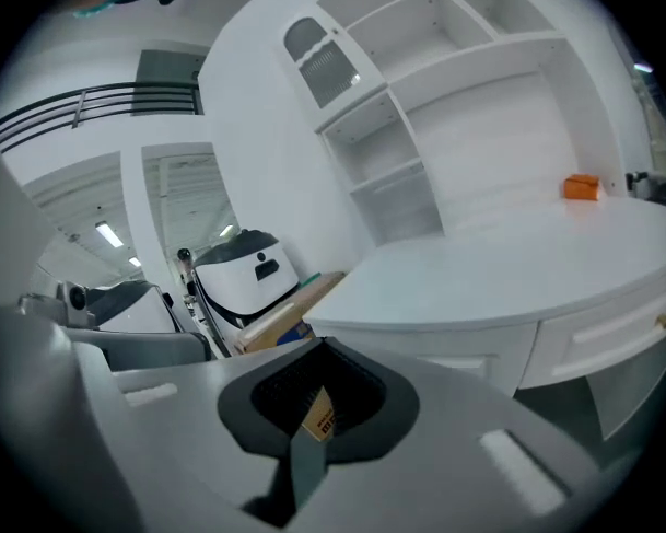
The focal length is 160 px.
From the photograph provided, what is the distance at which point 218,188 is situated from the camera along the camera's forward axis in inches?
96.53

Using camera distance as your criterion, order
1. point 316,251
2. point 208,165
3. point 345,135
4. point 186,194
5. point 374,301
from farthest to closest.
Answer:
point 186,194, point 208,165, point 316,251, point 345,135, point 374,301

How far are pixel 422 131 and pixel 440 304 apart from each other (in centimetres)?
66.3

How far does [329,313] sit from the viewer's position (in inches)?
12.13

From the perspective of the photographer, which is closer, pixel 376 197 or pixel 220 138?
pixel 376 197

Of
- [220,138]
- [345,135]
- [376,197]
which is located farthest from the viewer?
[220,138]

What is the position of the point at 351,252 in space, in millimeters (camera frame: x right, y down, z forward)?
(95, -72, 832)

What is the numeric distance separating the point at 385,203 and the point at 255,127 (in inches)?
41.02

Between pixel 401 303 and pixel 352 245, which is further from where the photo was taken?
pixel 352 245

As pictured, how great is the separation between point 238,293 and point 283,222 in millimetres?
540

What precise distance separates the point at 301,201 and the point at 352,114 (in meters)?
0.55

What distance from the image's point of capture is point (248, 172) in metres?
1.07

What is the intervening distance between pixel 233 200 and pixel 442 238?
1.62m

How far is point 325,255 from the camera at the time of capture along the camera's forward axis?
3.073 ft

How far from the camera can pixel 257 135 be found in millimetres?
879

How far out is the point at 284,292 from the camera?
35.63 inches

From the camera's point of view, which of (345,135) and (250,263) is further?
(250,263)

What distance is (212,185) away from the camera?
2265 mm

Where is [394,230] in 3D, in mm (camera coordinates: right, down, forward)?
(274, -160, 703)

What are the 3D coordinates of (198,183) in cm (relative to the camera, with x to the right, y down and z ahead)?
(-212.6, -130.5, 198.7)

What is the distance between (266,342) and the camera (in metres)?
0.51

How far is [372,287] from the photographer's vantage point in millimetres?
345

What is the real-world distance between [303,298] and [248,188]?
1.02m
